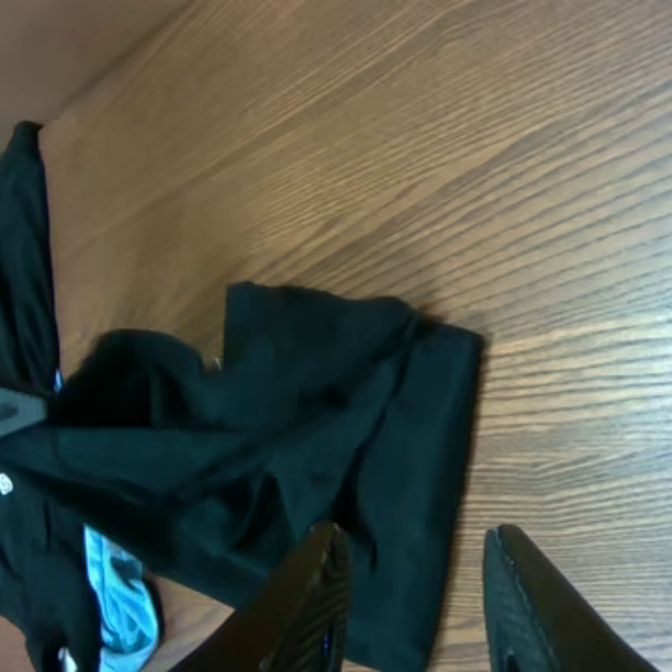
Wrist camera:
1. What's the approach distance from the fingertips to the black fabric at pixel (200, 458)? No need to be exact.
Approximately 29 centimetres.
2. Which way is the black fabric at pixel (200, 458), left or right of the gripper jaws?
From what I can see, left.
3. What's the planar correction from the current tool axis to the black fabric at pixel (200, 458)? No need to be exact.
You'd move 16 centimetres to the left and 20 centimetres down.
